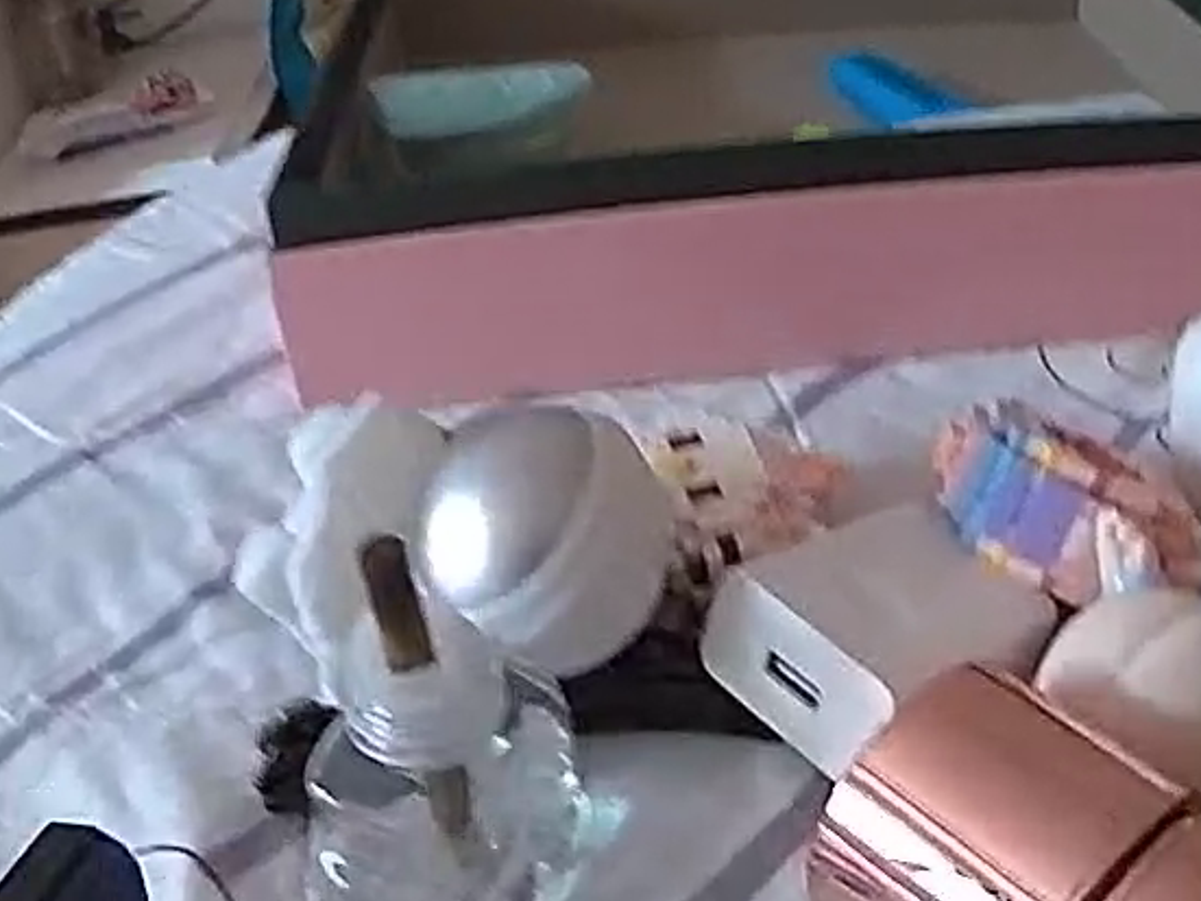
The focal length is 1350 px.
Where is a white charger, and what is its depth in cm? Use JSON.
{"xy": [838, 622], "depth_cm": 21.6}
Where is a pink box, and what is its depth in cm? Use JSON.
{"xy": [681, 208], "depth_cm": 30.2}
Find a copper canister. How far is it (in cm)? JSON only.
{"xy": [1056, 878], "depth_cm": 15.9}
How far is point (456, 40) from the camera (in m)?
0.50
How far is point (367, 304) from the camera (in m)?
0.31
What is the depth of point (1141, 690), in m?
0.20
